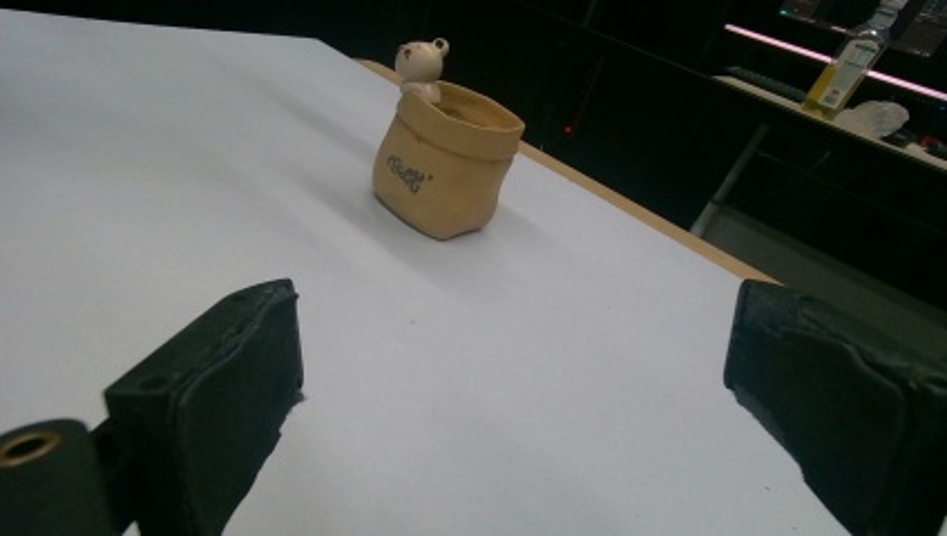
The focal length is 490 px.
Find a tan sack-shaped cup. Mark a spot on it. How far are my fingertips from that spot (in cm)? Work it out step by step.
Where the fingertips would meet: pixel (511, 296), depth ≈ 11.2 cm
Tan sack-shaped cup: pixel (447, 148), depth ≈ 27.3 cm
Forward = object depth - fingertip depth = 27.3 - 11.2 = 16.1 cm
Right of the fingertips ≈ -2.3 cm
Down from the fingertips ≈ -7.3 cm
Total distance = √(forward² + right² + down²) = √(16.1² + (-2.3)² + (-7.3)²) = 17.8 cm
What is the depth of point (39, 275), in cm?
19.3
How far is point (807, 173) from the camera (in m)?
1.415
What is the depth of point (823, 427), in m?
0.070
